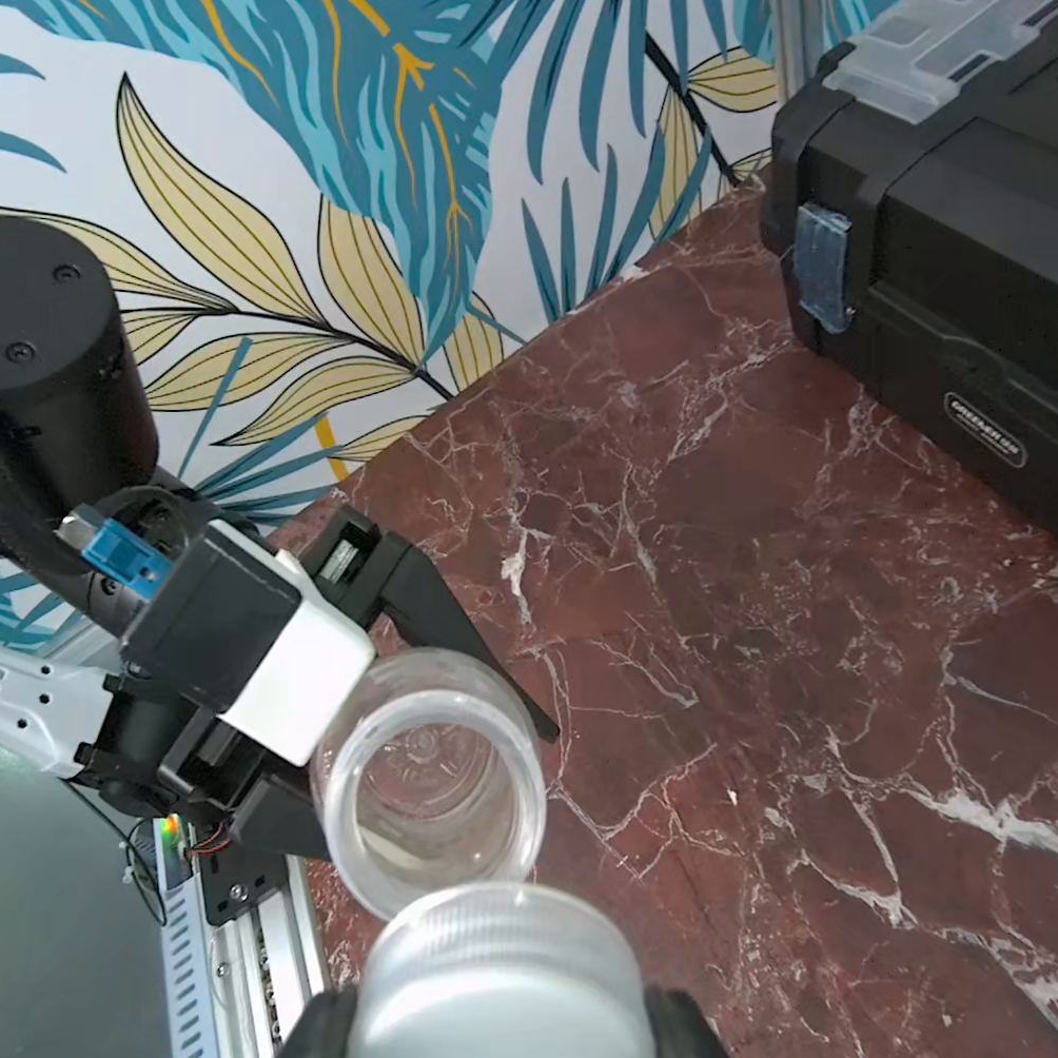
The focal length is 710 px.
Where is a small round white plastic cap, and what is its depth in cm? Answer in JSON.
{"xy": [498, 1042], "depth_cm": 8.0}
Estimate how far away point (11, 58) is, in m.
0.485
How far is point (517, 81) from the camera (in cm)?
61.8
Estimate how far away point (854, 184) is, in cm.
41.3
